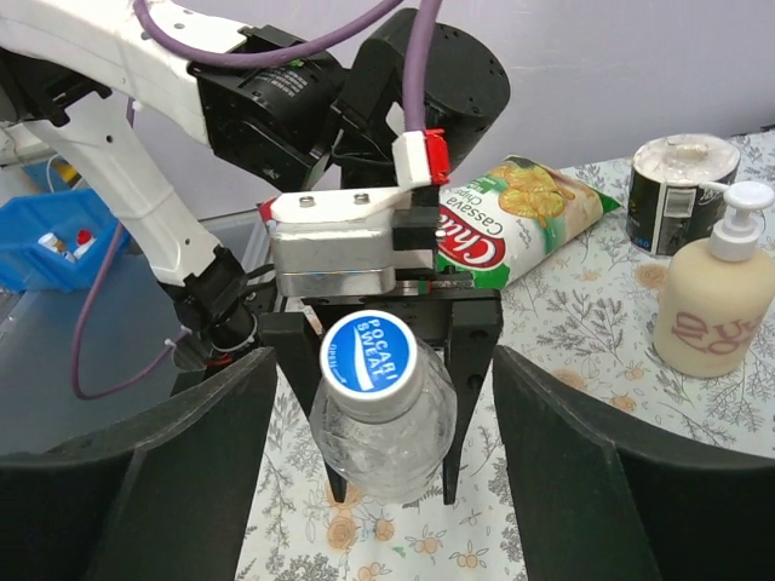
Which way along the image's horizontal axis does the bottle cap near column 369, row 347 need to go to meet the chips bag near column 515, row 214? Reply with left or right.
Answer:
right
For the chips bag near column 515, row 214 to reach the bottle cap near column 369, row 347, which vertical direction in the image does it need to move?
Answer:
down
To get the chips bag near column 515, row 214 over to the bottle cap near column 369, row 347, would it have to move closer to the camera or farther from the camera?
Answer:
closer
